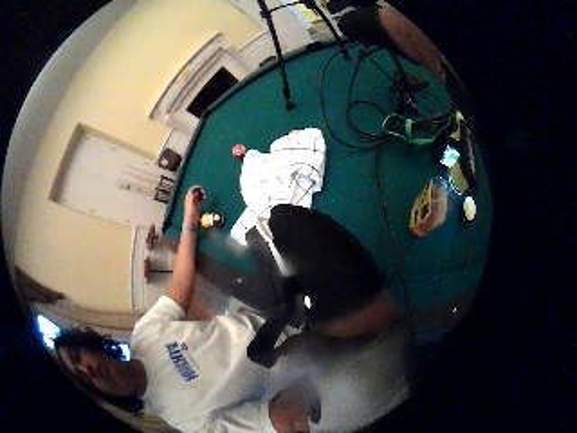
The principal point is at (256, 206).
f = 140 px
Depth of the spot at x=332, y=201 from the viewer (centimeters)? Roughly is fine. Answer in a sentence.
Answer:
The spot at x=332, y=201 lies at roughly 30 cm from the camera.
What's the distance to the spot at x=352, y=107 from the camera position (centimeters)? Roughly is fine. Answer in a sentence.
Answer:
The z-distance from the camera to the spot at x=352, y=107 is 31 cm.
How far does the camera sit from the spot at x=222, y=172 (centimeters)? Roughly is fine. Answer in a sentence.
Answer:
The z-distance from the camera to the spot at x=222, y=172 is 62 cm.
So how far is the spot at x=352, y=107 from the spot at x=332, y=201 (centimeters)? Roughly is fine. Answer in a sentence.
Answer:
A straight line from the spot at x=352, y=107 to the spot at x=332, y=201 would be 31 cm long.
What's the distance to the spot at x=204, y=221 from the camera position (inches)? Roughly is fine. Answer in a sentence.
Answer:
From where the picture was taken, the spot at x=204, y=221 is about 21 in away.
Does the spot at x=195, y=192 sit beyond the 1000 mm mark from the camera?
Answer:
No.
